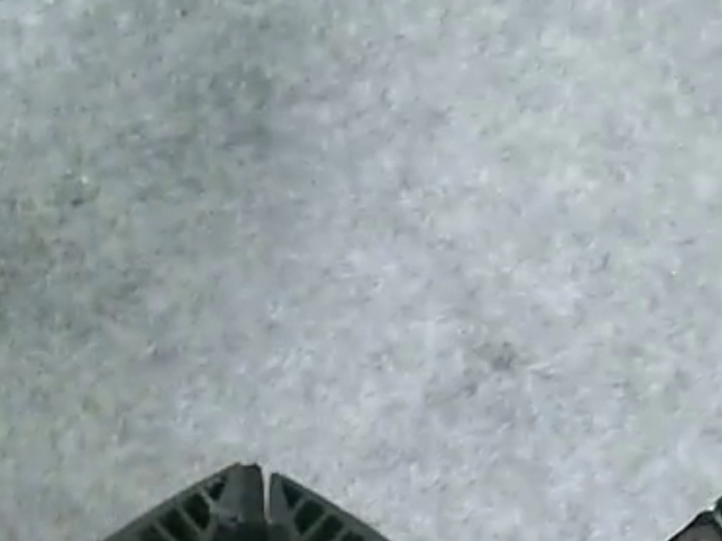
Of the point at (567, 194) and the point at (78, 169), the one nearer the lens is the point at (78, 169).
From where the picture was taken, the point at (125, 152) is about 12.6 inches away.
The point at (546, 396) lies at roughly 14.1 inches from the camera.
The vector from the point at (389, 12) to the point at (559, 483) has a length of 8.0 inches.
